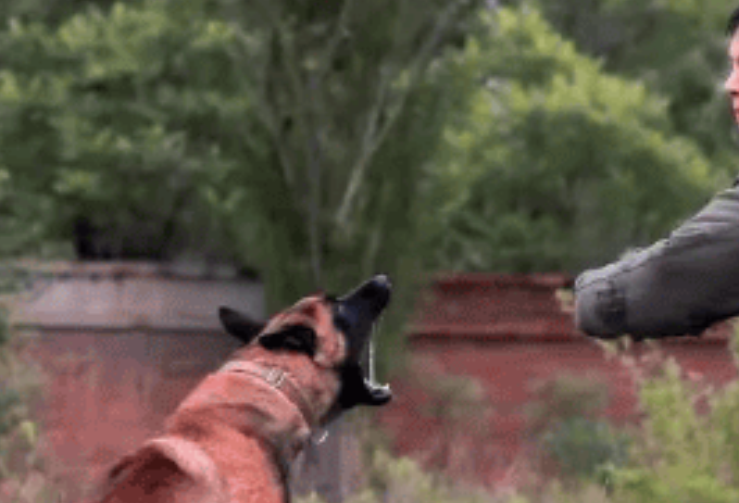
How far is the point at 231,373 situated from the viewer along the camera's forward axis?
676 cm

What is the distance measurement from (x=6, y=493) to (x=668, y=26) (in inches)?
989

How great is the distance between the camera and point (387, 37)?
1905cm

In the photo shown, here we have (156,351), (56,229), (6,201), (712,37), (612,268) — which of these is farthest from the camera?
(712,37)

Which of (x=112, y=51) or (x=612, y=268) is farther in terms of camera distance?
(x=112, y=51)

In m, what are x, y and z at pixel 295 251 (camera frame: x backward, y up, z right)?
(-19.46, 0.00, -0.58)

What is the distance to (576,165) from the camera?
3071cm

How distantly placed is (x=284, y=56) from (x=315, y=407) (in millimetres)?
12212

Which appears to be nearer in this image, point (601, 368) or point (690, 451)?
point (690, 451)

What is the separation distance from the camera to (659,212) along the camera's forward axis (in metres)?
30.5

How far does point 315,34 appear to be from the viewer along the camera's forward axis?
747 inches

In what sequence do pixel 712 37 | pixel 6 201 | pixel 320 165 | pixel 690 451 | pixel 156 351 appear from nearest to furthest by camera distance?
pixel 690 451 < pixel 6 201 < pixel 320 165 < pixel 156 351 < pixel 712 37

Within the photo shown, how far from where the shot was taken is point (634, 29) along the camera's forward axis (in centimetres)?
3678

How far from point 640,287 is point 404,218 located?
14441mm

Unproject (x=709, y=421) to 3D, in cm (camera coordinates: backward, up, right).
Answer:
(-1135, -79, 158)

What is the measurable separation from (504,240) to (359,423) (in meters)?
10.6

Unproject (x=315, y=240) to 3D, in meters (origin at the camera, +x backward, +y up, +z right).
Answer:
(-19.32, 0.09, -0.42)

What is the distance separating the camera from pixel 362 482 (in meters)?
16.8

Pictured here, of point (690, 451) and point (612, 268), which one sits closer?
point (612, 268)

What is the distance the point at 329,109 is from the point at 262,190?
0.87m

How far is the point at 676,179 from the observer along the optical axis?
30313 millimetres

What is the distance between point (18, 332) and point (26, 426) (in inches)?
243

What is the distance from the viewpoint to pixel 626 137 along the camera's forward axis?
1192 inches
